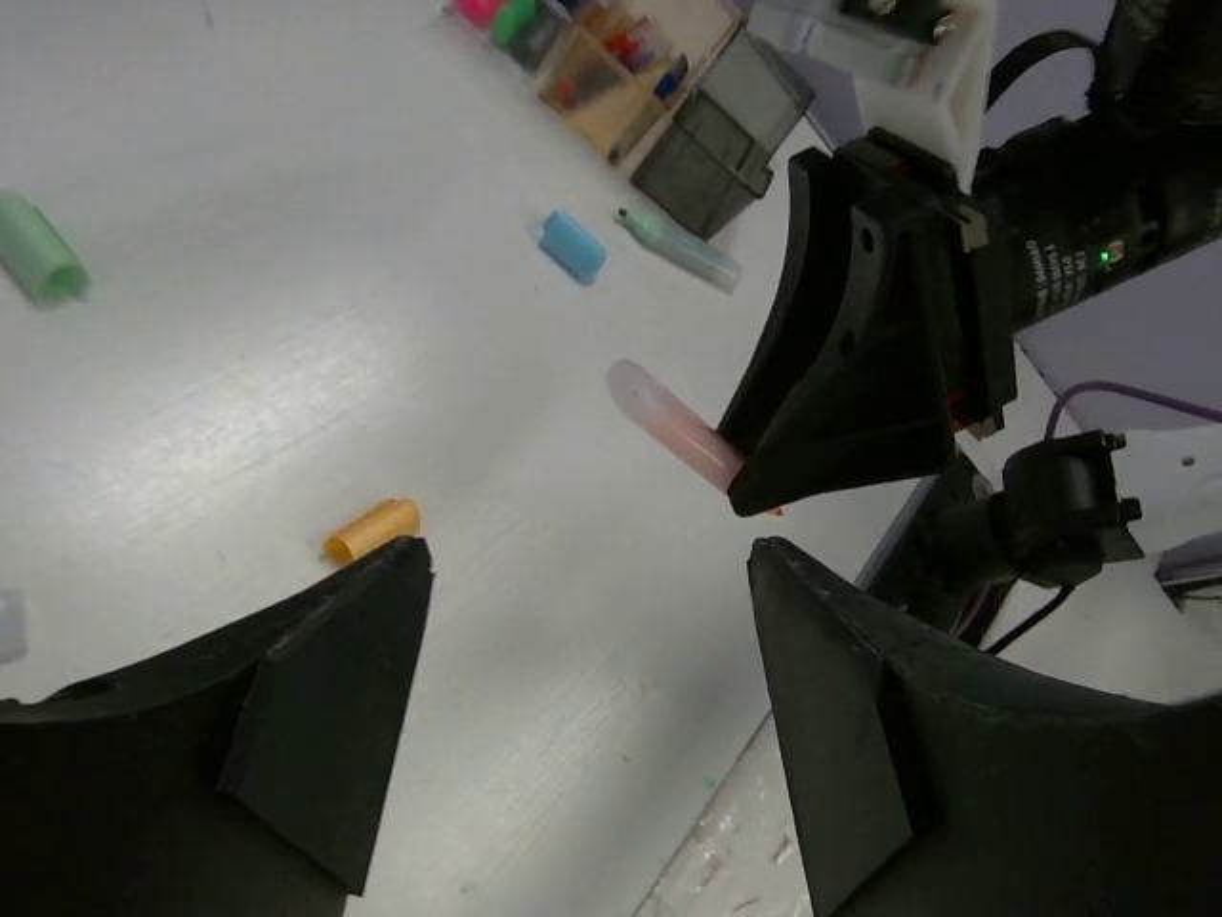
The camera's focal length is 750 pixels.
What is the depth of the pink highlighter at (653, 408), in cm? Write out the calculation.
Real size ≈ 5.9 cm
Edge pixels: (609, 370), (734, 477)
Size in the image = √((734 - 609)² + (477 - 370)²) = 165 px
Depth = focal length · real size / size in the image = 750 · 5.9 / 165 = 26.8 cm
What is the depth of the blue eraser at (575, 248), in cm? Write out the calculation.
Real size ≈ 4.5 cm
Edge pixels: (544, 221), (599, 269)
Size in the image = √((599 - 544)² + (269 - 221)²) = 73 px
Depth = focal length · real size / size in the image = 750 · 4.5 / 73 = 46.2 cm
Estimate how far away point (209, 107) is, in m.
0.384
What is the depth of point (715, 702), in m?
0.427
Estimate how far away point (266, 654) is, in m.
0.086
